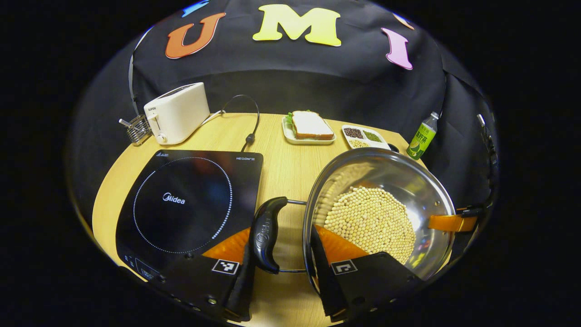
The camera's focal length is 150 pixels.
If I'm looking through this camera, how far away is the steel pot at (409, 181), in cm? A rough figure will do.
19 centimetres
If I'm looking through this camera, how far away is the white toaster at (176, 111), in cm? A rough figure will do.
26 centimetres
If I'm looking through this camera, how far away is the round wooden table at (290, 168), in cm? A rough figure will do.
30 centimetres
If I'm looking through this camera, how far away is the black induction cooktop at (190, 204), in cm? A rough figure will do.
16 centimetres
